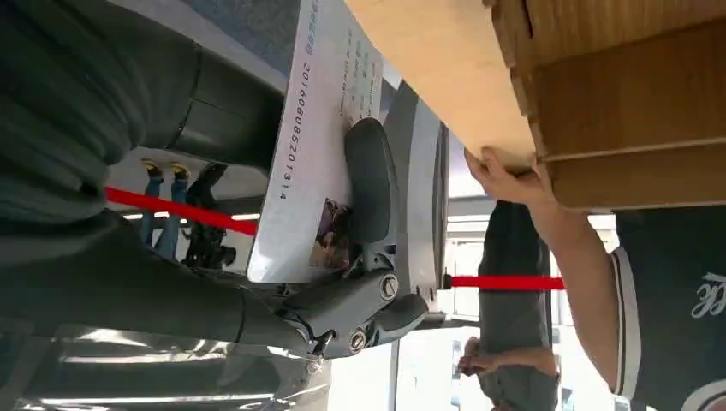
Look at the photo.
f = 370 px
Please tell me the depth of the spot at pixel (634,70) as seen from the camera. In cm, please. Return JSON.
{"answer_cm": 17.3}
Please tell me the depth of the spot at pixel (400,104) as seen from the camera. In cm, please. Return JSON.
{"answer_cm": 142.4}
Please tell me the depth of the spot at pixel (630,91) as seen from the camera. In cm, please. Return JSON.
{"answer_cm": 17.2}
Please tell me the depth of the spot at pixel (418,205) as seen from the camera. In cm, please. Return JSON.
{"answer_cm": 133.6}
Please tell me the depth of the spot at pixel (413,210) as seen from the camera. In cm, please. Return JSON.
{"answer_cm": 130.3}
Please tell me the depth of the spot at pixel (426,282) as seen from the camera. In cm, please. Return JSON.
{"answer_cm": 129.0}
